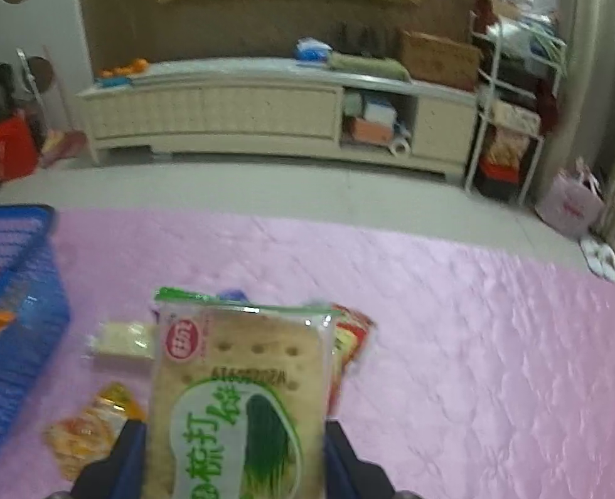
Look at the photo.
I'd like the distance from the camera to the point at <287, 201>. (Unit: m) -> It's about 1.415 m away.
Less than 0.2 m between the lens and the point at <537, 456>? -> no
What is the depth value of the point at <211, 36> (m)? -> Roughly 1.659 m from the viewpoint.
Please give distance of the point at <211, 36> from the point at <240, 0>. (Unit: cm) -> Straight line: 24.4 cm.
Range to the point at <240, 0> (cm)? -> Looks like 154.0 cm.
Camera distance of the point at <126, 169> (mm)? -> Its depth is about 1602 mm.
